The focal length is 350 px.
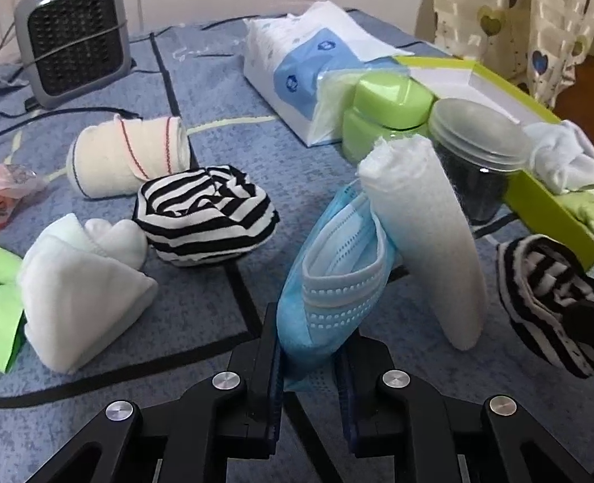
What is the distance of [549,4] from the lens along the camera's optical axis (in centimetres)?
41.9

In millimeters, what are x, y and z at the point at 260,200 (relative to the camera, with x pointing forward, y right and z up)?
(166, -17, 20)

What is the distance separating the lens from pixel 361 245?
0.321ft

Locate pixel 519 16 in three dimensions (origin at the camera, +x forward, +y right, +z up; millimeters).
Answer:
(561, 512, 510)

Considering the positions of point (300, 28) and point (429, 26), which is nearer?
point (300, 28)

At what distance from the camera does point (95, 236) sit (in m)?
0.144

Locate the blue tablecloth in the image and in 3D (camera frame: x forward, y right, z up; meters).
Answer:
(193, 302), at (0.159, -0.049, -0.029)

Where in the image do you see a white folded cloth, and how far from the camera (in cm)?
(80, 296), 12.1 cm

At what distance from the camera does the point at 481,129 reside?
7.21 inches

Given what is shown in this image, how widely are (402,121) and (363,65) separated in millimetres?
53

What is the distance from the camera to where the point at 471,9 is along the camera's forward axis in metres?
0.575

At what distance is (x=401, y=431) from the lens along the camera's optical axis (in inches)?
2.61

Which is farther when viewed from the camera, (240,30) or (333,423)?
(240,30)

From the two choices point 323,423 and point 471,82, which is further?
point 471,82

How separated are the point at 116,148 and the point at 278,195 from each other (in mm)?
102

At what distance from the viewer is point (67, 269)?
12.2cm

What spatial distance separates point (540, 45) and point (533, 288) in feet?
2.155

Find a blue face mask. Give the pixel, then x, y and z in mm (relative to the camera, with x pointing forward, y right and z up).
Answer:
(334, 273), at (85, 9, -8)

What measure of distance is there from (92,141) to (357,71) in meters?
0.176

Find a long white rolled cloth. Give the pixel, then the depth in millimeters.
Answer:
(431, 238), 116 millimeters

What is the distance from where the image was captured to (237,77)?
31.7 cm
